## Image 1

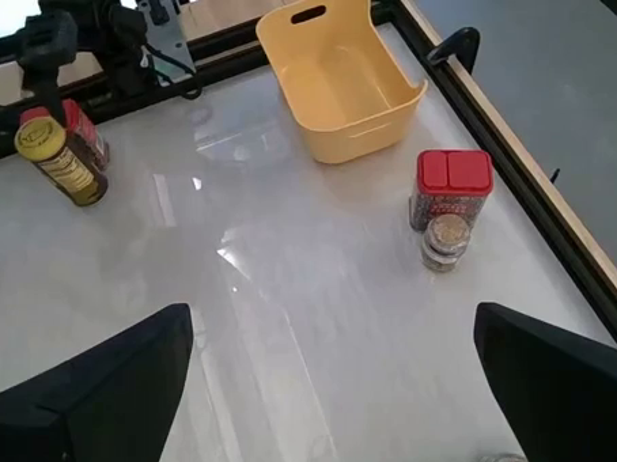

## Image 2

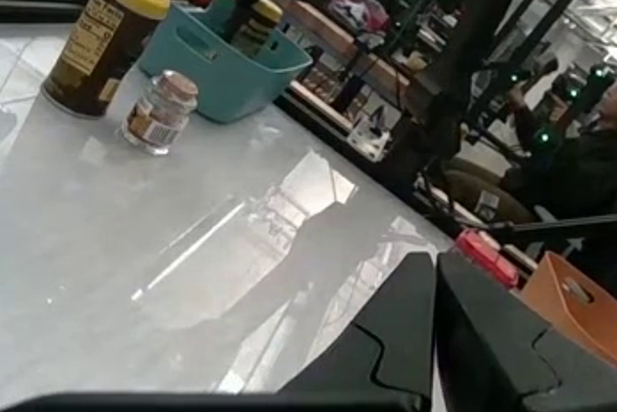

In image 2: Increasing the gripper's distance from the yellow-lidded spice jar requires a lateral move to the right.
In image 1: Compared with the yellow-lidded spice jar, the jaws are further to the right in the image.
